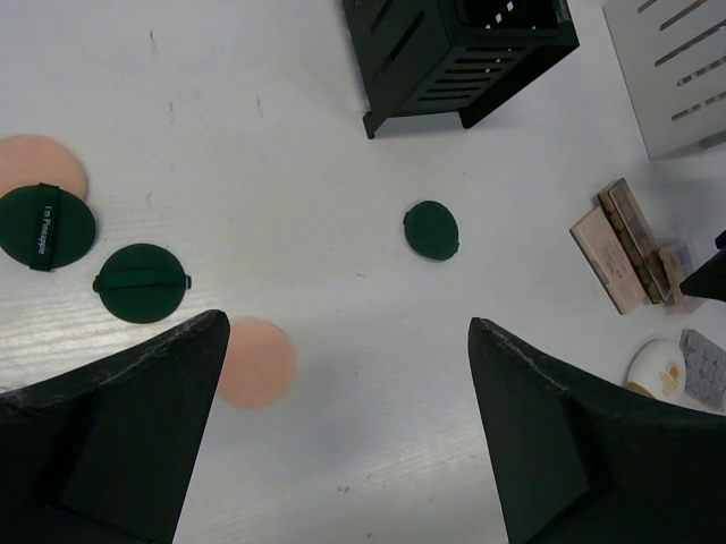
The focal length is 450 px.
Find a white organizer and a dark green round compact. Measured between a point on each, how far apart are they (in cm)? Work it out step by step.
White organizer: at (669, 42), depth ≈ 45.6 cm
Dark green round compact: at (429, 223), depth ≈ 37.9 cm
Difference across the image ≈ 32.7 cm
Depth difference = 45.6 - 37.9 = 7.7 cm
Distance = √(difference across the image² + depth difference²) = √(32.7² + 7.7²) = 33.6 cm
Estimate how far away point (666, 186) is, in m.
0.507
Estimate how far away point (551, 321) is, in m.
0.418
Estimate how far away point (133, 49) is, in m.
0.316
